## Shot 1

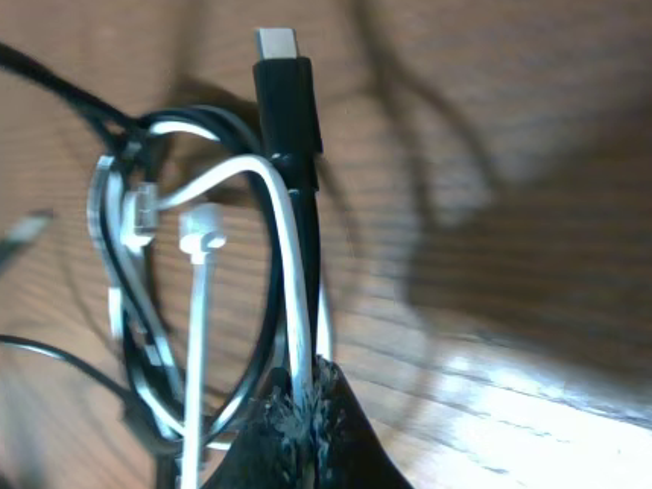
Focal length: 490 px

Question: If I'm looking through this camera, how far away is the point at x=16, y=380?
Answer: 13.2 inches

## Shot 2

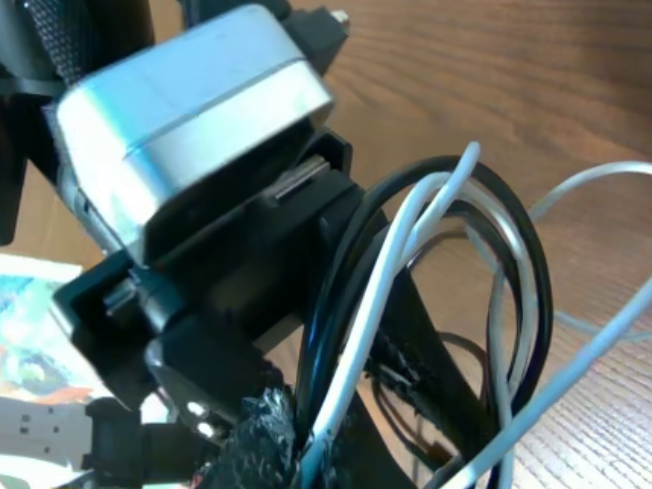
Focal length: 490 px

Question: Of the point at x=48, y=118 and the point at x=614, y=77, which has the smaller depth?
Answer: the point at x=48, y=118

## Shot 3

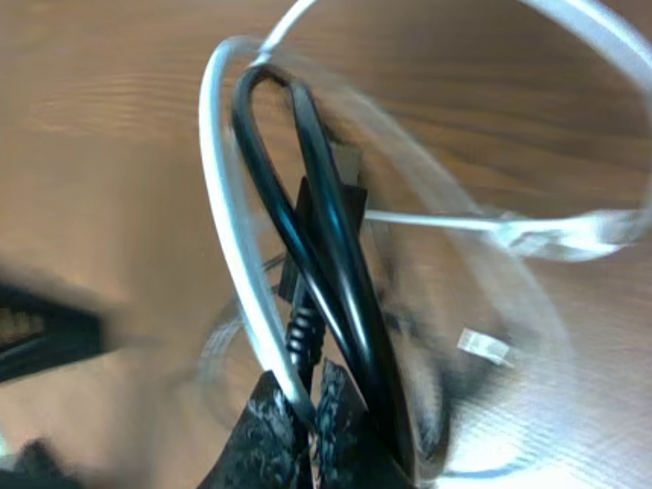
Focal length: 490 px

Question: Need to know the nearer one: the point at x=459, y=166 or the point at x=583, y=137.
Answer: the point at x=583, y=137

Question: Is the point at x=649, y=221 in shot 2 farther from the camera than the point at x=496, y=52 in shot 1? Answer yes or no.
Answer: yes

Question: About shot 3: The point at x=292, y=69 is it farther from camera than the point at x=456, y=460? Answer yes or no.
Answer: yes

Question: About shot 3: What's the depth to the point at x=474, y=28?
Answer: 11.4 inches

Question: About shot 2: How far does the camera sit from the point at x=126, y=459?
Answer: 19.1 inches

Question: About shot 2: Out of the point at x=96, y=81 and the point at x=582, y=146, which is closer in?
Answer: the point at x=96, y=81

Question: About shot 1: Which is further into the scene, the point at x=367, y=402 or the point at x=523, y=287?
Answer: the point at x=367, y=402

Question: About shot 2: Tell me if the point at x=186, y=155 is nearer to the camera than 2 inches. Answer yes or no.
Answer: no

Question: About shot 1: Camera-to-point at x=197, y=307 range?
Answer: 6.1 inches

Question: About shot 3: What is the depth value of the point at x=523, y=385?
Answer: 9.9 inches

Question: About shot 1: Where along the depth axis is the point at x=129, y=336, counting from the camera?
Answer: 7.1 inches

